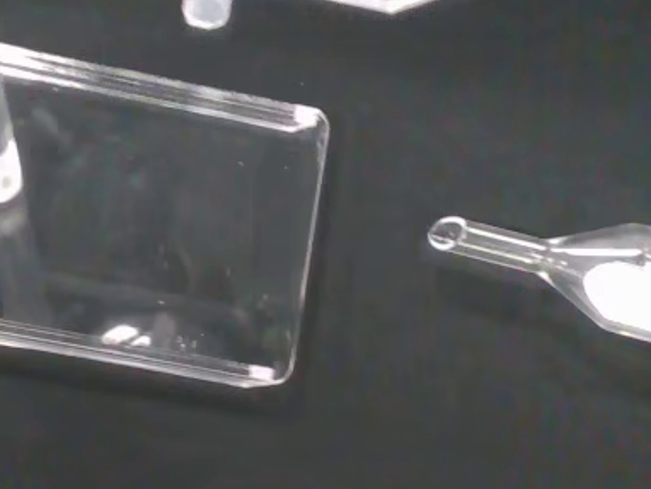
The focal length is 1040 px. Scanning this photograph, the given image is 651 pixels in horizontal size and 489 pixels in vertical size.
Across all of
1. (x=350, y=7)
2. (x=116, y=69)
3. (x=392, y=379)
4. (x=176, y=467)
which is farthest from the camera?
(x=350, y=7)

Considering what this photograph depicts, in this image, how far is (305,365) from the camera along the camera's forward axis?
316 millimetres

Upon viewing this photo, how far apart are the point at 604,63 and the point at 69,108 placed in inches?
7.43

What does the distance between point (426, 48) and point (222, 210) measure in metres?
0.098

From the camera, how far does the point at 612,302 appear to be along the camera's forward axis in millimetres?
336

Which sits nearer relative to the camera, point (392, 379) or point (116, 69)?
point (392, 379)

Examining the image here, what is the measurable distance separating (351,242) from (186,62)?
0.274 feet

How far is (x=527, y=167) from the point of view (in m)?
0.358

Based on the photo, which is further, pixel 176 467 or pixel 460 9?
pixel 460 9

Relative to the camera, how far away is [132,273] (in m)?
0.316

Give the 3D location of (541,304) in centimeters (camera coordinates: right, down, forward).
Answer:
(6.9, 1.9, 33.8)

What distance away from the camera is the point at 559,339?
0.335m

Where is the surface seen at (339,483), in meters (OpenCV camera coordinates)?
(0.004, 0.070, 0.304)

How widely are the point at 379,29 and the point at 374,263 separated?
89 mm

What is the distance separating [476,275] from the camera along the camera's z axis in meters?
0.338

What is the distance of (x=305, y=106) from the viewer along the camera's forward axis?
35.1cm

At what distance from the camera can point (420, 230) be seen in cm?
34.1
